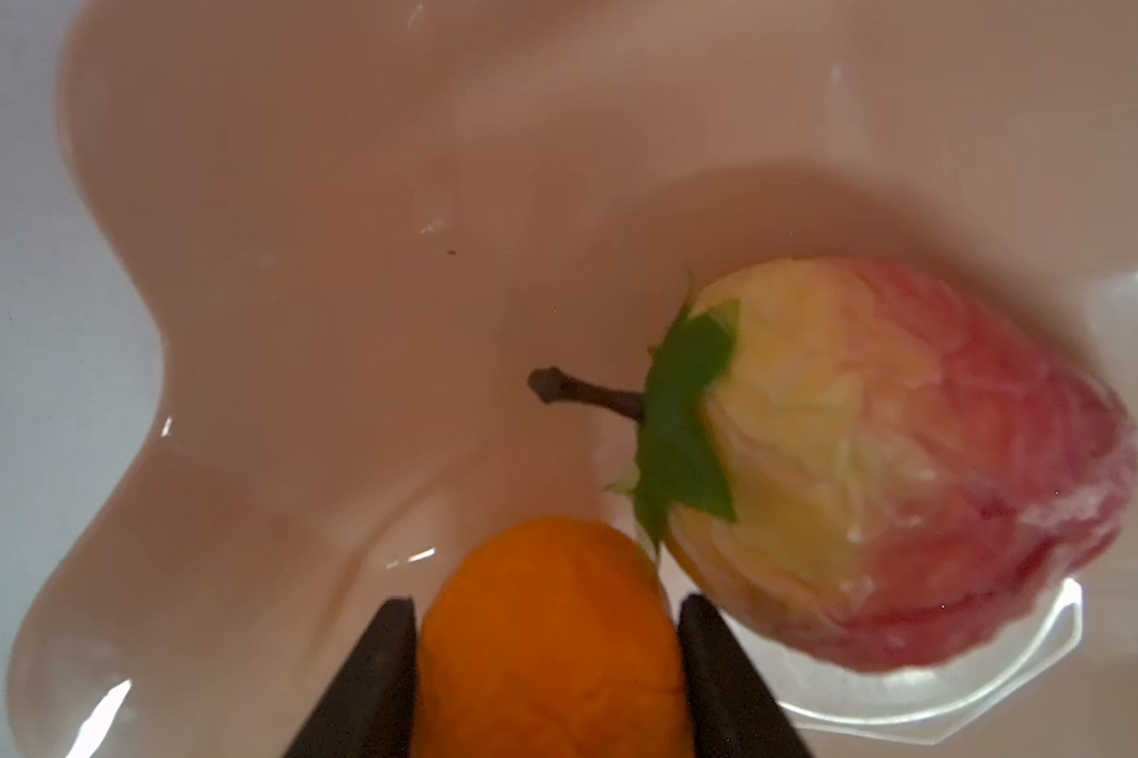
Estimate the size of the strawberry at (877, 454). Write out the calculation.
True size ≈ 4.9 cm
Opposite edges: (756, 631), (982, 303)
Apparent size = √((982 - 756)² + (631 - 303)²) = 398 px
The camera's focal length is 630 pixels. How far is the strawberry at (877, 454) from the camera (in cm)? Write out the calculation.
Depth = focal length · true size / apparent size = 630 · 4.9 / 398 = 7.8 cm
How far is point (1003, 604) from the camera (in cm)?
7.8
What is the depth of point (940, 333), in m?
0.075
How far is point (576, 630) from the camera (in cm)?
7.8
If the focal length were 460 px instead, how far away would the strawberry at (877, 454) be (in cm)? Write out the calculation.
Depth = focal length · true size / apparent size = 460 · 4.9 / 398 = 5.7 cm
